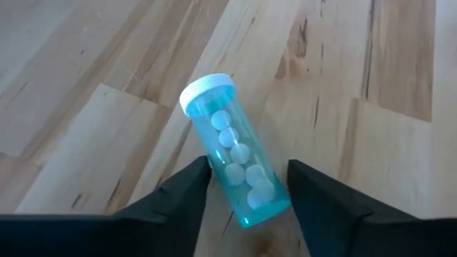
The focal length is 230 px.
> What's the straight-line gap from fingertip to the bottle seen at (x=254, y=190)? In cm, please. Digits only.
2.5
